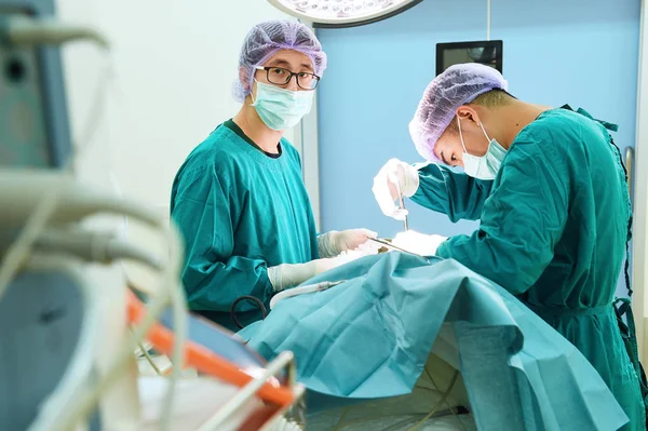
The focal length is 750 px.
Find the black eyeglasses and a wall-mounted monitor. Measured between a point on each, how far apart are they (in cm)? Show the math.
Black eyeglasses: pixel (288, 75), depth ≈ 186.7 cm
Wall-mounted monitor: pixel (470, 54), depth ≈ 247.6 cm
Offset across the image ≈ 59.6 cm
Depth offset = 247.6 − 186.7 = 60.9 cm
Total distance = √(offset across the image² + depth offset²) = √(59.6² + 60.9²) = 85.2 cm
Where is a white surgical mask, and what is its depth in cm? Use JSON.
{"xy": [483, 161], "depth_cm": 177.8}
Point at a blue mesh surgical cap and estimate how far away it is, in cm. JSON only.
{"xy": [448, 102], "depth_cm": 178.0}
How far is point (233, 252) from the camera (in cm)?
178.8
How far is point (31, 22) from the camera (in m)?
0.82
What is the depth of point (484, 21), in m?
2.56
